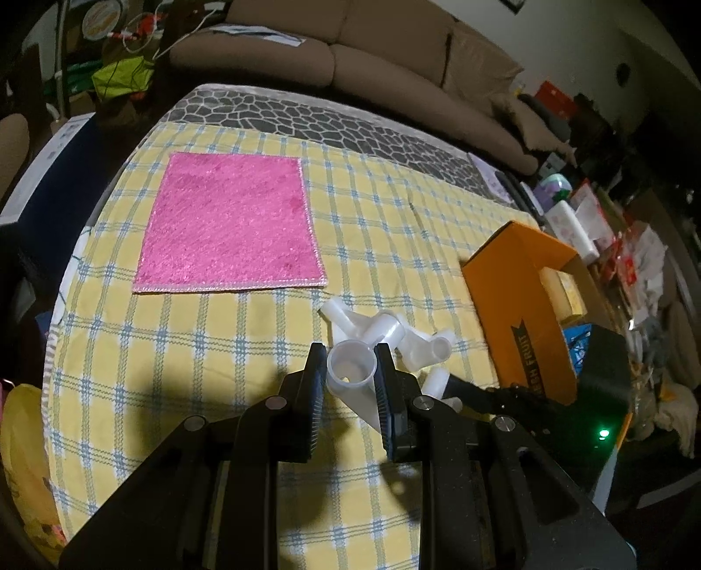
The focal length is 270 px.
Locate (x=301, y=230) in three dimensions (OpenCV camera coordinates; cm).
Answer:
(-4.3, -4.8, 24.4)

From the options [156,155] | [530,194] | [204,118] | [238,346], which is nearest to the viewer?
[238,346]

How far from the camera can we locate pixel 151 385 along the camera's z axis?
0.133 metres

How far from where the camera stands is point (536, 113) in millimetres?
1055

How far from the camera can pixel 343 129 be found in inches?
15.57

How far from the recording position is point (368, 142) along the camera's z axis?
399 mm

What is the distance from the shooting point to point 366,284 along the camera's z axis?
0.242 m

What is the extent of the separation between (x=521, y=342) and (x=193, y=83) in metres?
1.118

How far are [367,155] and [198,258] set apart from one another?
0.287m

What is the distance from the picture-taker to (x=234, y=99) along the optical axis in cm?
33.9

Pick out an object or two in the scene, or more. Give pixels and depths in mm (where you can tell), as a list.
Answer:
- white plastic pipe connector [353,366]
- brown sofa [373,57]: 934 mm
- pink cloth mat [228,228]: 213 mm

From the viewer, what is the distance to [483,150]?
3.516 ft

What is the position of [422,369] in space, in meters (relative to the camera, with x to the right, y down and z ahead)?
(0.063, 0.074, 0.217)

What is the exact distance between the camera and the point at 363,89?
79.3 cm

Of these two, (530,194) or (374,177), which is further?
(530,194)

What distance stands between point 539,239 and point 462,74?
58.82 inches

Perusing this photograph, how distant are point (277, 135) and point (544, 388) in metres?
0.424

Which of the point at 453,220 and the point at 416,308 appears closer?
the point at 416,308
